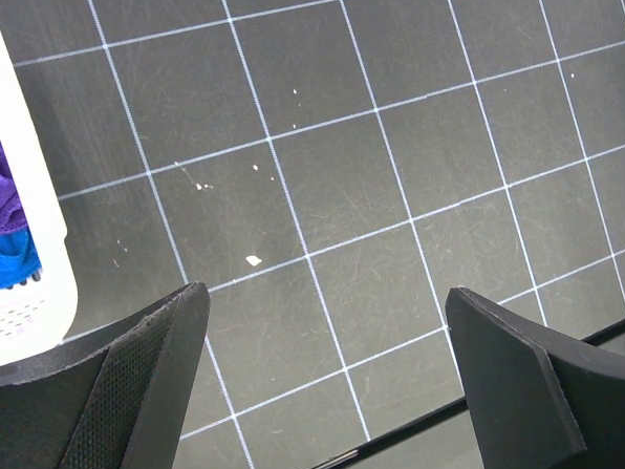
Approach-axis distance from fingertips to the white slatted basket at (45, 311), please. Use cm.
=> about 3.8 cm
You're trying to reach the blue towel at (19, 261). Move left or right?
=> left
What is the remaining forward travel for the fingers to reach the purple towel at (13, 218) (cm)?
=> about 11.2 cm
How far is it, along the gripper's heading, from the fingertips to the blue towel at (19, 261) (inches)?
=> about 3.8 in
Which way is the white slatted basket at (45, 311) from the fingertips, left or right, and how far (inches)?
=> left: 6.4 in
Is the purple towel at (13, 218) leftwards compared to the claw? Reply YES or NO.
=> YES
